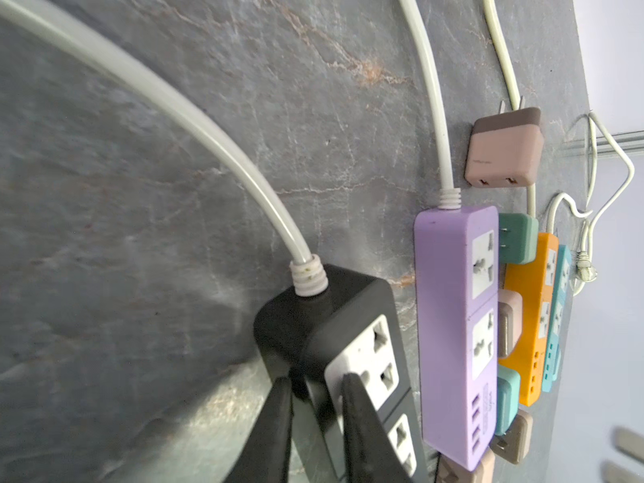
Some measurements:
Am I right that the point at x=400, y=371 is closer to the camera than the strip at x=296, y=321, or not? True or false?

false

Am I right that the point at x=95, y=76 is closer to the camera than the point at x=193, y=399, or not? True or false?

true

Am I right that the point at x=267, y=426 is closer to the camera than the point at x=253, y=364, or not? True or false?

true

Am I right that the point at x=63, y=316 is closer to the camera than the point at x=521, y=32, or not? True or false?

true

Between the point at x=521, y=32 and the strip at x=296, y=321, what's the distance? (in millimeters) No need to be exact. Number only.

347

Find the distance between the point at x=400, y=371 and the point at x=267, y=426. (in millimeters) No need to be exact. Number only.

67

